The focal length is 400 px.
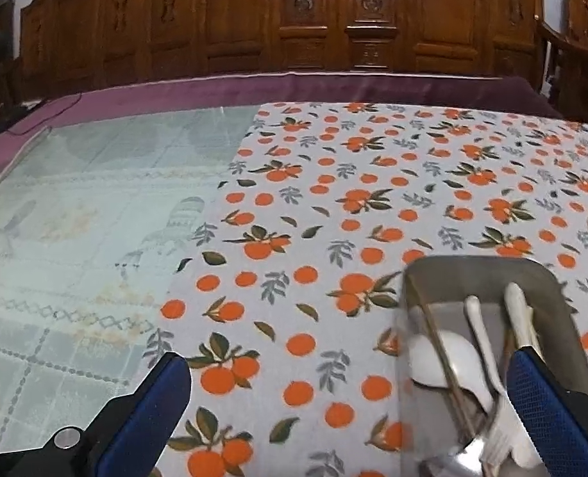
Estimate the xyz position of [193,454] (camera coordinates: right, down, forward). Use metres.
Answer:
(-0.071, 0.142, 0.229)

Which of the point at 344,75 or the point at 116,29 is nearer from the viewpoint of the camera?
the point at 344,75

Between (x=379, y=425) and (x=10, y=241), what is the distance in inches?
20.07

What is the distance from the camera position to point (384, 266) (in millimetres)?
350

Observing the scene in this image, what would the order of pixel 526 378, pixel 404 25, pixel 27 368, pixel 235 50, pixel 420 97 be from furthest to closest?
pixel 235 50 > pixel 404 25 > pixel 420 97 > pixel 27 368 > pixel 526 378

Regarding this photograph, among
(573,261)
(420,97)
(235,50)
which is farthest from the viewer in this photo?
(235,50)

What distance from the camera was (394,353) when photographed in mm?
279

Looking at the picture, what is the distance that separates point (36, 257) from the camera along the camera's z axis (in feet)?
1.356

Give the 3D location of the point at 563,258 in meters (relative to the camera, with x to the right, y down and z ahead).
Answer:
(0.272, 0.020, 0.332)

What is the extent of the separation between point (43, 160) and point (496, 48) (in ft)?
4.305

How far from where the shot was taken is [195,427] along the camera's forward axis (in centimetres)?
24.5

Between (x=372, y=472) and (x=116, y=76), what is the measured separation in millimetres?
1555

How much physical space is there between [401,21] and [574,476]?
52.15 inches

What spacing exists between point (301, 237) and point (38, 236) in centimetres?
35.4

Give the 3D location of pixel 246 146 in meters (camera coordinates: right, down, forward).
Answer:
(-0.070, -0.132, 0.555)

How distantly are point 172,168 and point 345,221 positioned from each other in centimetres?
27.3

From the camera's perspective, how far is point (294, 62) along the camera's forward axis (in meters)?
1.221

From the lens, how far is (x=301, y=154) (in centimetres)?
52.2

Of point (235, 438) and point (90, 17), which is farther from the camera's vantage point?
point (90, 17)

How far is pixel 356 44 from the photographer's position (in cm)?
116.3

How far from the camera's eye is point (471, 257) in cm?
27.5

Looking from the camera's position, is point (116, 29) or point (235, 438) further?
point (116, 29)

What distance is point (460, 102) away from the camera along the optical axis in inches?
37.10
